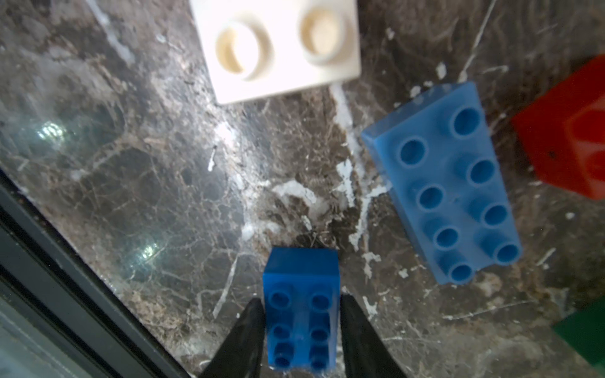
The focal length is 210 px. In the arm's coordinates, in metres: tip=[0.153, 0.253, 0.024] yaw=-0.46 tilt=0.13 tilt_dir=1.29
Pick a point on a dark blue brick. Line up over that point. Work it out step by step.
Dark blue brick: pixel (301, 314)
Where the gripper would land: (303, 309)
Gap right in the image ~ -0.001 m
Gap up in the image ~ 0.004 m
Image right, in the arm's axes = (cos(yaw), sin(yaw)) = (cos(-0.46), sin(-0.46)) = (0.896, -0.444)
Image up, in the arm's axes = (-sin(yaw), cos(yaw)) = (0.444, 0.896)
Move = gap right * image right + gap up * image up = -0.001 * (0.896, -0.444) + 0.004 * (0.444, 0.896) = (0.001, 0.004) m
New position = tip + move = (0.153, 0.253) + (0.001, 0.004) = (0.154, 0.257) m
Length of the move = sqrt(0.001**2 + 0.004**2) = 0.004 m
Lined up to begin with (within 0.02 m)? 0.004 < 0.02, so yes
